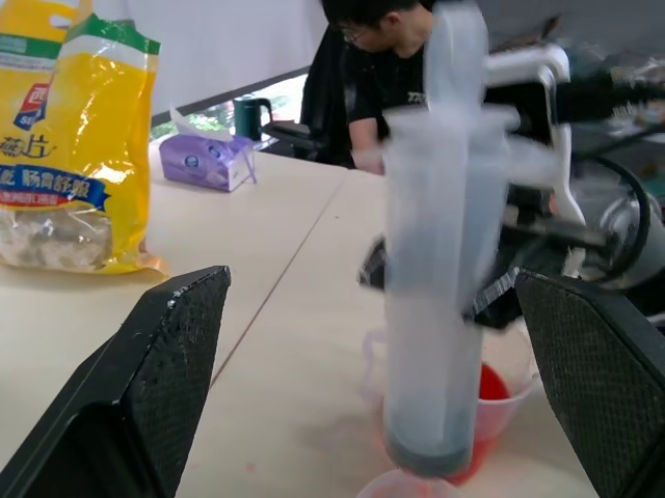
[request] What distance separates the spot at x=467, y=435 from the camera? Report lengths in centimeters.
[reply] Around 18.3 cm.
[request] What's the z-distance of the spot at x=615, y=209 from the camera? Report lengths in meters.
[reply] Around 0.249 m.
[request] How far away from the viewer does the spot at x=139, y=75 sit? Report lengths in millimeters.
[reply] Around 438 mm.
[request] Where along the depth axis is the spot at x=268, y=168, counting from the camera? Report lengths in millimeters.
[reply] Around 739 mm.
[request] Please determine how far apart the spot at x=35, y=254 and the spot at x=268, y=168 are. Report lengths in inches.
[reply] Around 15.7 in.
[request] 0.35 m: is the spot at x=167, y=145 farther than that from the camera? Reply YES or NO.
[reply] YES.
